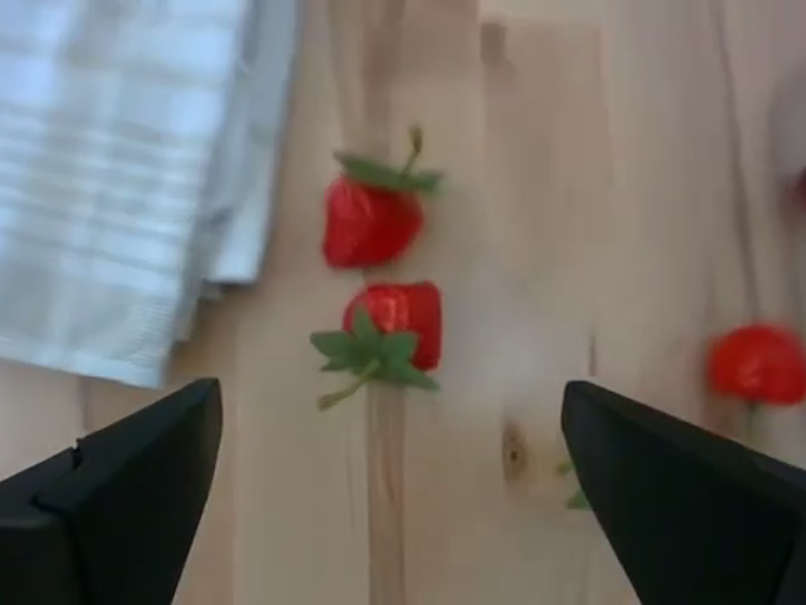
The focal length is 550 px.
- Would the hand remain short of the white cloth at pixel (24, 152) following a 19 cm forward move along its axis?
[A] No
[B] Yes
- A
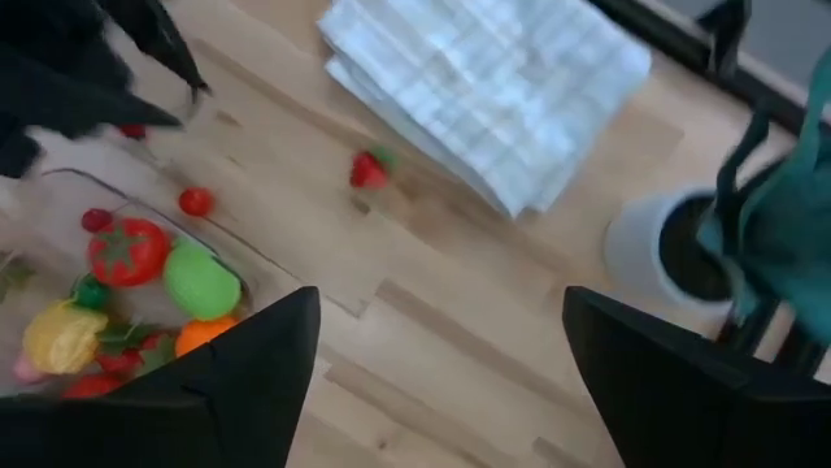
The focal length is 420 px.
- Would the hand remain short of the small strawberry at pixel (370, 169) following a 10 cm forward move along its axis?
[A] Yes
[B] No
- A
